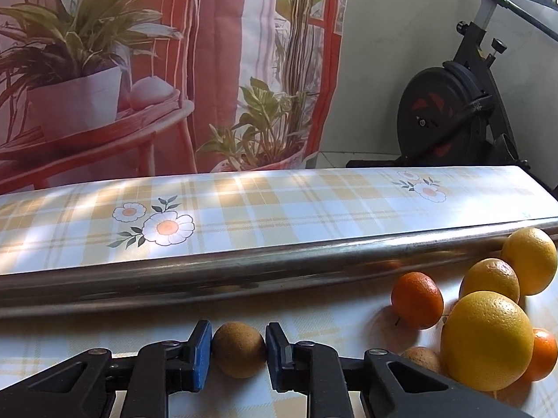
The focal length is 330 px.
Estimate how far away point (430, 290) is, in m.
0.167
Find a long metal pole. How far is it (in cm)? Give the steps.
Position in the image: (282, 268)
Endpoints: (240, 250), (245, 294)
Span in the image = √((245 - 240)² + (294 - 250)²) = 44 px
Actual span ≈ 2.5 cm
Depth = focal length · actual span / span in the image = 330 · 2.5 / 44 = 18.8 cm
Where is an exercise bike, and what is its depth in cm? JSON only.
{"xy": [452, 116], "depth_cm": 89.7}
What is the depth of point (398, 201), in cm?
28.7
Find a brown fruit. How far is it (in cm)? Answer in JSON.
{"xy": [238, 349], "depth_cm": 13.8}
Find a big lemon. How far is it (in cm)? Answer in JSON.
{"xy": [486, 335], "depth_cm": 12.7}
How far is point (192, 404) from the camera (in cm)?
14.7
